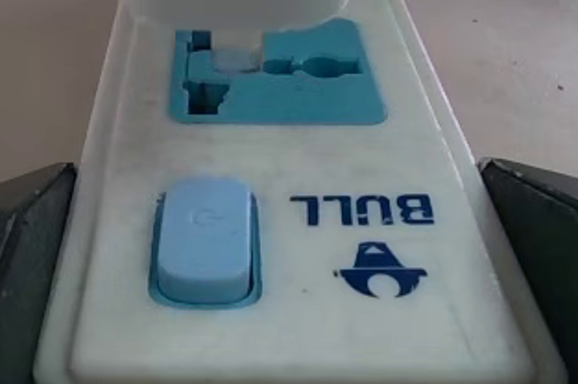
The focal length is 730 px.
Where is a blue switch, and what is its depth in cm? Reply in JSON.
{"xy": [207, 226], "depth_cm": 8.6}
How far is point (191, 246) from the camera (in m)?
0.084
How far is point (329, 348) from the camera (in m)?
0.077
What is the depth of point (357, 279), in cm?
8.5
